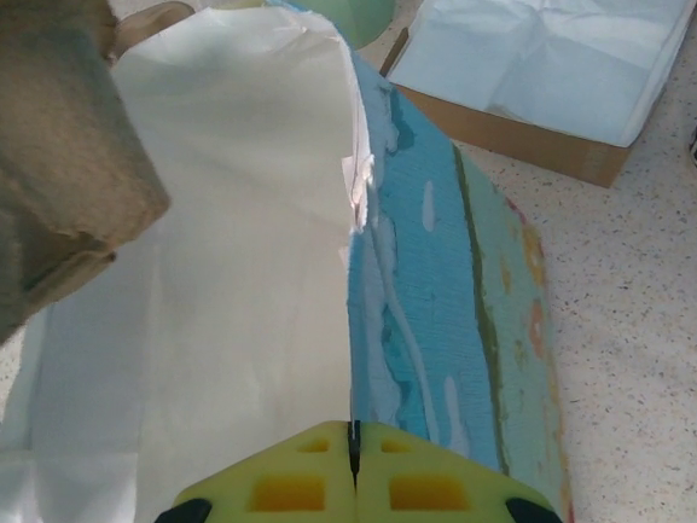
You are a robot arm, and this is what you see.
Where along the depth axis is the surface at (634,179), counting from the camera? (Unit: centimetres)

37.5 cm

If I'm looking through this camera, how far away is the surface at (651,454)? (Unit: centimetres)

31.1 cm

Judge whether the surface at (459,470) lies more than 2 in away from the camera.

Yes

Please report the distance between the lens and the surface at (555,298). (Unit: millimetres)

360 mm

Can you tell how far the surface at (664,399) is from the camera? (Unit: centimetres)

32.0 cm

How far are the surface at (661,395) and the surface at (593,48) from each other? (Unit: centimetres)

26.9 cm

